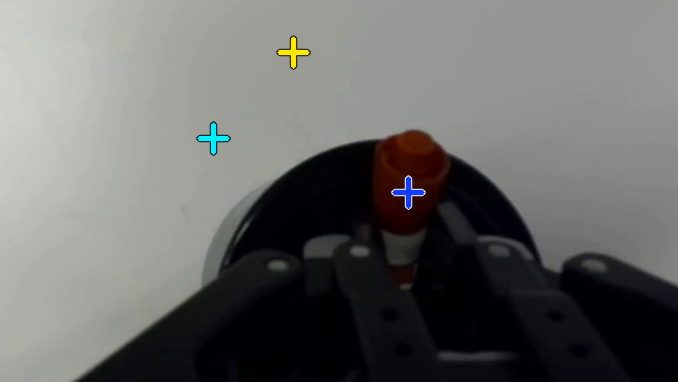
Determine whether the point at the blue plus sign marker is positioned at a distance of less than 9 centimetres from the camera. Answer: no
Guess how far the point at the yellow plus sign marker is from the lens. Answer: roughly 25.3 centimetres
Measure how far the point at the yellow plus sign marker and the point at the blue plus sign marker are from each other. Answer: roughly 13.1 centimetres
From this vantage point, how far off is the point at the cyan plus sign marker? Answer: roughly 24.1 centimetres
